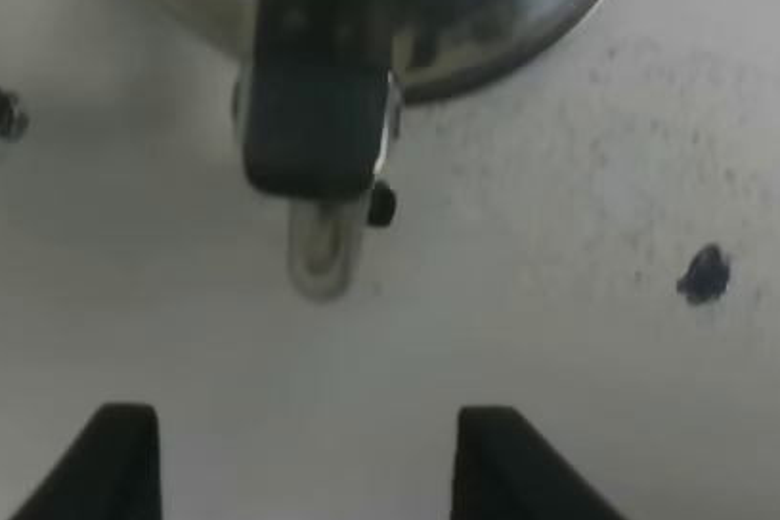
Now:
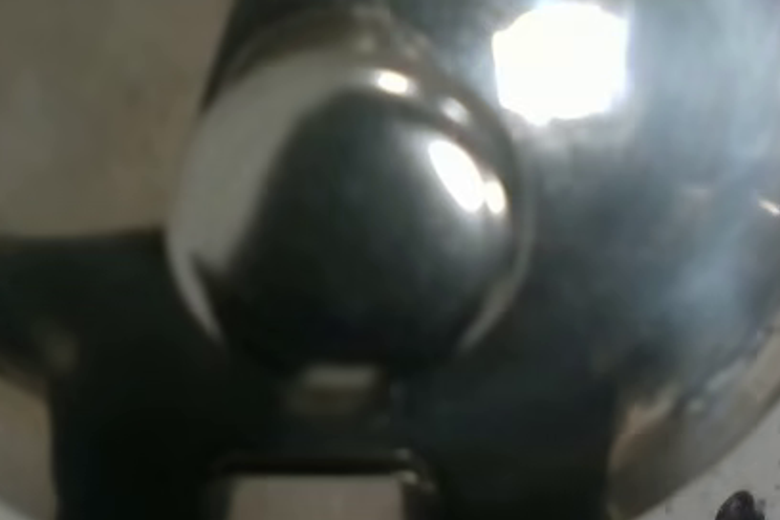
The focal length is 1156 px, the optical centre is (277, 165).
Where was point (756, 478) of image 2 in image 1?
[724, 234]
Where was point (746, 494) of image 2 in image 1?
[715, 247]
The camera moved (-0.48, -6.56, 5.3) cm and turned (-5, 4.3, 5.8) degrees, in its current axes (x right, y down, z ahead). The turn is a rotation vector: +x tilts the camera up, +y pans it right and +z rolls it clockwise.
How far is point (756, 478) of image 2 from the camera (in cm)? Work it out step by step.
Match in image 1: (724, 234)
Lens distortion: small
Corrected for the turn = (724, 234) rotated by (5, -4.3, -5.8) degrees = (627, 93)
Disparity in y = 93 - 478 = -385 px
Pixels from centre = 93 - 165 = -72 px
Depth = (focal length · move down - pixels from centre · move ahead) / disparity = (1156 · (-6.56) - (-72) · 5.3) / (-385) = (-7583.36 - (-381.6)) / (-385) = -7201.76 / (-385) = 18.7 cm
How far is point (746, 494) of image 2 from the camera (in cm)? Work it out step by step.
Match in image 1: (715, 247)
Lens distortion: small
Corrected for the turn = (715, 247) rotated by (5, -4.3, -5.8) degrees = (619, 106)
Disparity in y = 106 - 494 = -388 px
Pixels from centre = 106 - 165 = -59 px
Depth = (focal length · move down - pixels from centre · move ahead) / disparity = (1156 · (-6.56) - (-59) · 5.3) / (-388) = (-7583.36 - (-312.7)) / (-388) = -7270.66 / (-388) = 18.7 cm
